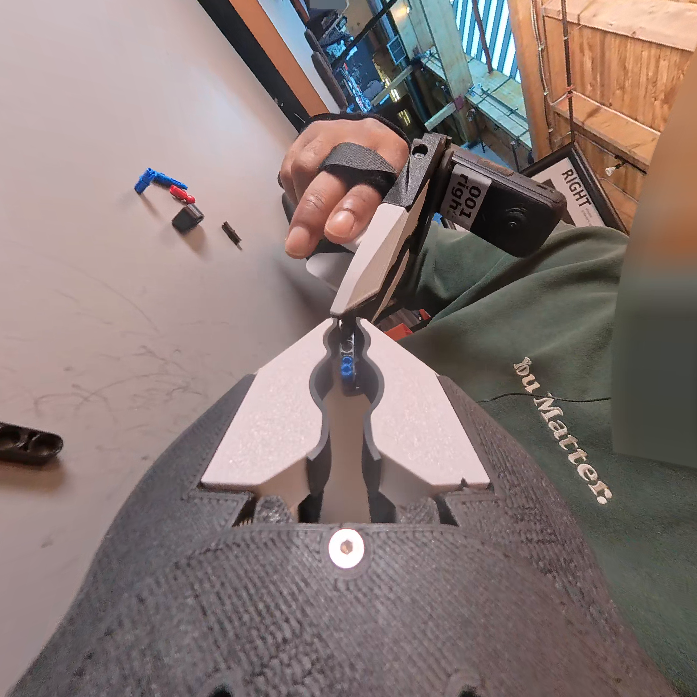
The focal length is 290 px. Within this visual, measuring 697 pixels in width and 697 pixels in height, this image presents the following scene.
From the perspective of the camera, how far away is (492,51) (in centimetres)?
499.0

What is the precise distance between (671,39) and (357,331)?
475.7 cm

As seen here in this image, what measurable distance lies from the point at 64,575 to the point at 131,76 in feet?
0.971

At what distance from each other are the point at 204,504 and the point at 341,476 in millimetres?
154

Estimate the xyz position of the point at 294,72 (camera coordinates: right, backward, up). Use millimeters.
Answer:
(-88, -474, 447)

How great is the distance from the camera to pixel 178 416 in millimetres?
128

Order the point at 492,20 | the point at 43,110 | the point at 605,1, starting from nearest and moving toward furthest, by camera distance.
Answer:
the point at 43,110 < the point at 605,1 < the point at 492,20

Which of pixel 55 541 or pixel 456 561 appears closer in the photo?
pixel 456 561

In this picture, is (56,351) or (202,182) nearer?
(56,351)

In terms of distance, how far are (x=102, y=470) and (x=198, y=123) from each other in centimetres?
28.9

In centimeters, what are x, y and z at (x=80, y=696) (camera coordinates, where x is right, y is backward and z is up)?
(-3.3, -3.6, -4.3)

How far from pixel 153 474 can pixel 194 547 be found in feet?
0.070

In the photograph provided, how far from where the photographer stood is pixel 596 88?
12.552ft

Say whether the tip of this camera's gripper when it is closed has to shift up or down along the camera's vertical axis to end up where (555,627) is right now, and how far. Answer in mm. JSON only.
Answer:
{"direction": "down", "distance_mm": 54}

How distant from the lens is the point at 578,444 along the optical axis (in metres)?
0.233

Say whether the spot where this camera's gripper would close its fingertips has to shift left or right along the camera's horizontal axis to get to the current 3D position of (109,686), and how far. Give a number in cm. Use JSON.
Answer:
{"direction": "left", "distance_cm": 3.0}

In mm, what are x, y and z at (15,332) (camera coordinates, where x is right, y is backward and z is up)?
(-110, -97, 5)

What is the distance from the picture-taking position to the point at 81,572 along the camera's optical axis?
0.085 m

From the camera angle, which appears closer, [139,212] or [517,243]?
[139,212]

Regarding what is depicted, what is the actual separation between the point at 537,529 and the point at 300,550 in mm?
45

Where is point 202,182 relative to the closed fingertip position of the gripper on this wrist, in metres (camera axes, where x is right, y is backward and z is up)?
(-0.110, -0.069, 0.111)

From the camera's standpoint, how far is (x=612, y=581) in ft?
0.625

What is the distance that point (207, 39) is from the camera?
1.202 feet

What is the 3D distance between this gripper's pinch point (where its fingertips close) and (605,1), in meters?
5.475

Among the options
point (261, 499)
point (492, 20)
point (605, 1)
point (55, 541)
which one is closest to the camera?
point (261, 499)

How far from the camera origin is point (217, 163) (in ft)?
0.831

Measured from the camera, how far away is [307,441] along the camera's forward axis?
7.3cm
